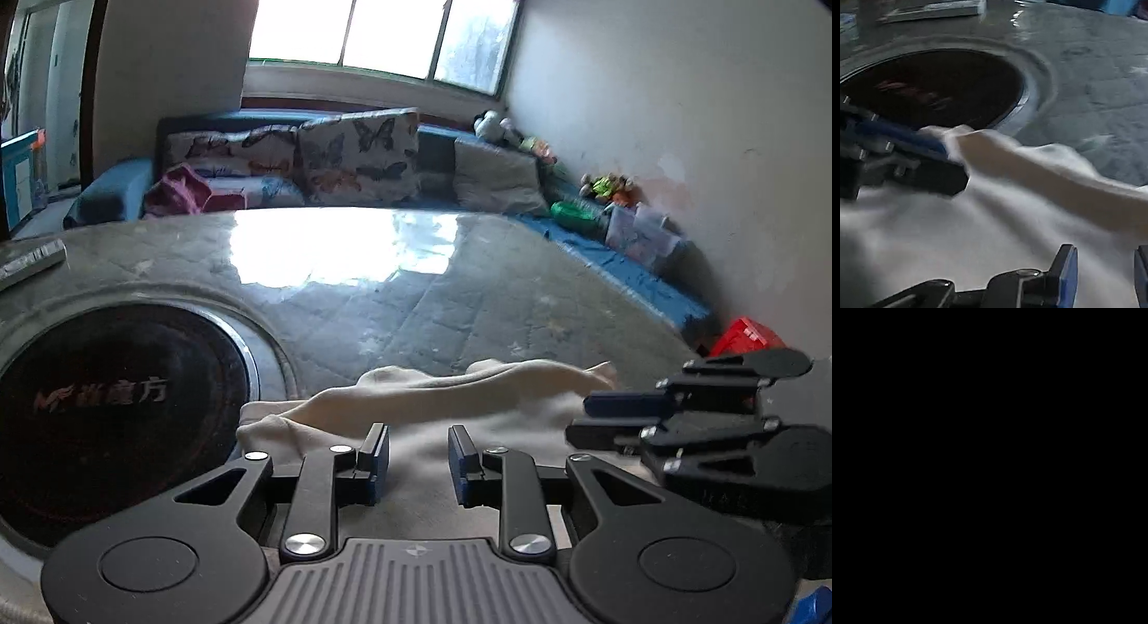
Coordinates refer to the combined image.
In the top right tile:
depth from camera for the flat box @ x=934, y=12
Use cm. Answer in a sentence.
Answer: The flat box @ x=934, y=12 is at a depth of 62 centimetres.
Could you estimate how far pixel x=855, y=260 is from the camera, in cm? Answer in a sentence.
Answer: Looking through the camera, pixel x=855, y=260 is about 20 centimetres away.
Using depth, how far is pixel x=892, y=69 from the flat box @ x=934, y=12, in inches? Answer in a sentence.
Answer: Measured point to point, pixel x=892, y=69 and the flat box @ x=934, y=12 are 7 inches apart.
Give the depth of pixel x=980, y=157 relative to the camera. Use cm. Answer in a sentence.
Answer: The camera sees pixel x=980, y=157 at a depth of 27 centimetres.
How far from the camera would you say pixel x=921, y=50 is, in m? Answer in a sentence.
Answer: The range from the camera to pixel x=921, y=50 is 0.52 metres.
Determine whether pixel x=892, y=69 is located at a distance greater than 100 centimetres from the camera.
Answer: No
